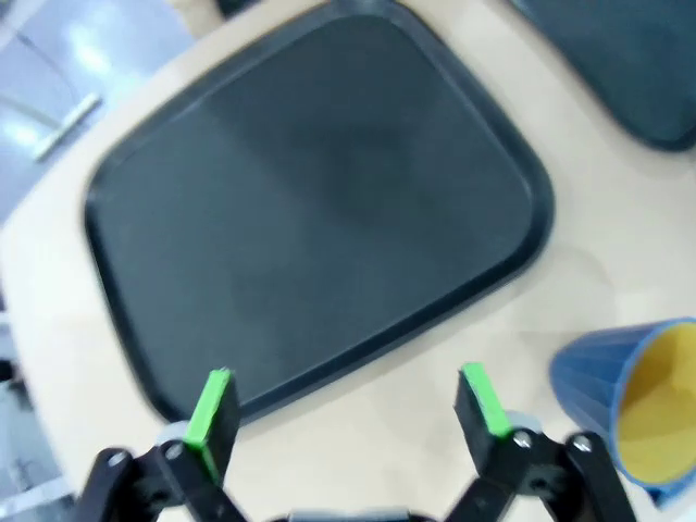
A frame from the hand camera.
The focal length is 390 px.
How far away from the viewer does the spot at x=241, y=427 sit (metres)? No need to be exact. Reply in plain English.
The z-distance from the camera to the spot at x=241, y=427 is 0.27 m.
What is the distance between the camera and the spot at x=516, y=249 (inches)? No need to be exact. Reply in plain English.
From the lens, the spot at x=516, y=249 is about 10 in away.
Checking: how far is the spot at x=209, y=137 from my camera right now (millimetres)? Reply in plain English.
In this image, the depth of the spot at x=209, y=137 is roughly 299 mm.
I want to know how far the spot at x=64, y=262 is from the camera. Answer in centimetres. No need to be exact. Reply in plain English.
In this image, the depth of the spot at x=64, y=262 is roughly 32 cm.
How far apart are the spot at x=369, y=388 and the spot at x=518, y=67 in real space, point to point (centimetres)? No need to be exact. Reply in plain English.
The distance of the spot at x=369, y=388 from the spot at x=518, y=67 is about 27 cm.
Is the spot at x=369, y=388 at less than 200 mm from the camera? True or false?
false
